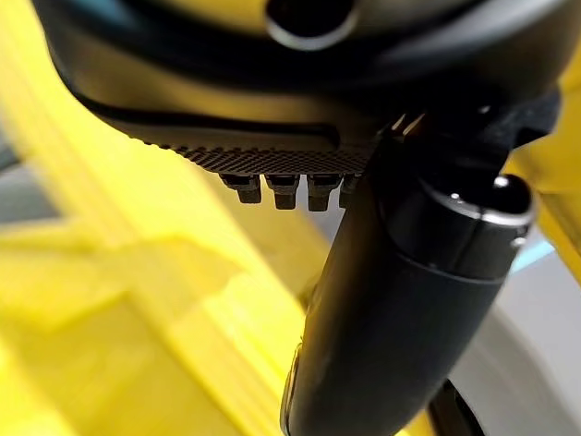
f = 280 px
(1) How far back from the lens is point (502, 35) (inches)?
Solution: 1.6 inches
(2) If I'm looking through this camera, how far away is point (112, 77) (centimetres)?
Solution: 5.4 centimetres
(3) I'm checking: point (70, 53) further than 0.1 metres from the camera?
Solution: No
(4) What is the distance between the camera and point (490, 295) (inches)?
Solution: 2.3 inches
